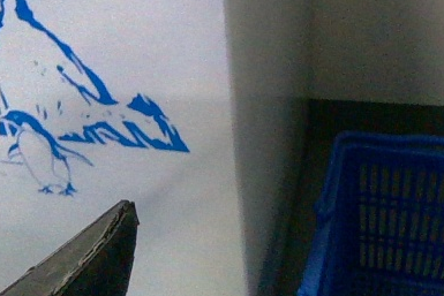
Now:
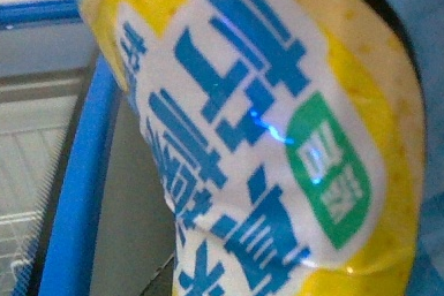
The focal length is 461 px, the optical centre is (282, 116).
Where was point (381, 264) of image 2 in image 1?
out of view
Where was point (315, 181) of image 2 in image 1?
out of view
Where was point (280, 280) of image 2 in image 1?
out of view
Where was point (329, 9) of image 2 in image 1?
out of view
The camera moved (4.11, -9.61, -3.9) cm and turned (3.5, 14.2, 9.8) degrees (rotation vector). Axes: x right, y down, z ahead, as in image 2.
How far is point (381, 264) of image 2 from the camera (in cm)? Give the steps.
Match in image 1: out of view, so can't triangulate
Depth by eye ≈ 5.9 cm
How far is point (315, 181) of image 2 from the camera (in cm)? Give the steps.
Match in image 1: out of view, so can't triangulate
Depth by eye ≈ 5.8 cm
